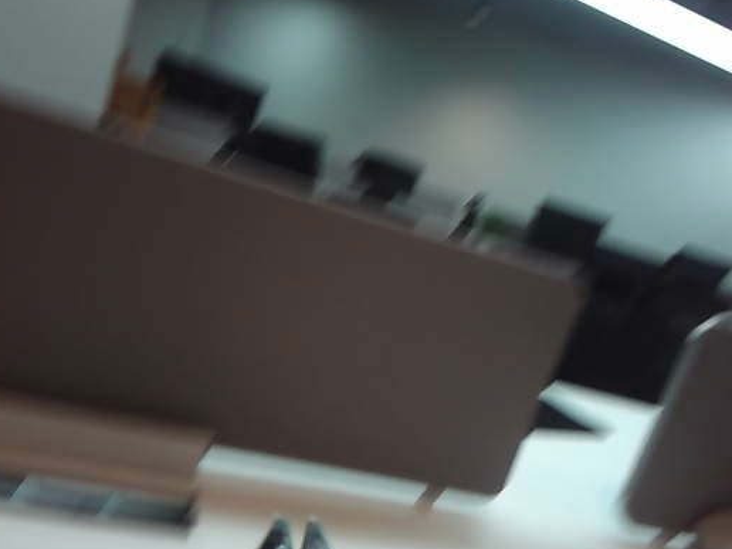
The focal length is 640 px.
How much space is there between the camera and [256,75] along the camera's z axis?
5264mm

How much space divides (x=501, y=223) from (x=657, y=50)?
1.790 metres

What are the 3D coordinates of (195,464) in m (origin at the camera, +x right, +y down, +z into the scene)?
(-0.197, 0.219, 0.737)

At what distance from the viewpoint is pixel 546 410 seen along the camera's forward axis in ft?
4.820

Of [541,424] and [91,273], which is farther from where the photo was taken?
[541,424]

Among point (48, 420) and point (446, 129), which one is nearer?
point (48, 420)

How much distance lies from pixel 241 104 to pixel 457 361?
3.864 meters

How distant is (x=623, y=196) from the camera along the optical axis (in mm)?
5263

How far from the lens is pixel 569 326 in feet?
2.770

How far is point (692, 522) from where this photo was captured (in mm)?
974

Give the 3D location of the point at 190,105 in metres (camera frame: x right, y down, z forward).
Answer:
(-1.131, -1.090, 4.180)

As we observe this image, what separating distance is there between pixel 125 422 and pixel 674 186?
5.362 m

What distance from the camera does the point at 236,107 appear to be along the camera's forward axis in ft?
14.220

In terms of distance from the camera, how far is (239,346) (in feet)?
2.447

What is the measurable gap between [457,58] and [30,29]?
380.1 centimetres

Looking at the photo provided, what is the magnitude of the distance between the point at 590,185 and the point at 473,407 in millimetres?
4815

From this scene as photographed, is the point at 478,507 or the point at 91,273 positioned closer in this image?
the point at 91,273

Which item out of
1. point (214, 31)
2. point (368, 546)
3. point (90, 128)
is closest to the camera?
point (90, 128)

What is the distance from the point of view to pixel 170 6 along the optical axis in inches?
206.49

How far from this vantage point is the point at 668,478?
947 millimetres

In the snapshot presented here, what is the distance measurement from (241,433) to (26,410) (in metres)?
0.236

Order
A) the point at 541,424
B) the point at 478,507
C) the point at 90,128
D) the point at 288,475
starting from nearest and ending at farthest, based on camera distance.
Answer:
the point at 90,128 < the point at 288,475 < the point at 478,507 < the point at 541,424

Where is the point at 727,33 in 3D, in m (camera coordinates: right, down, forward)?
(2.505, -1.673, 4.555)
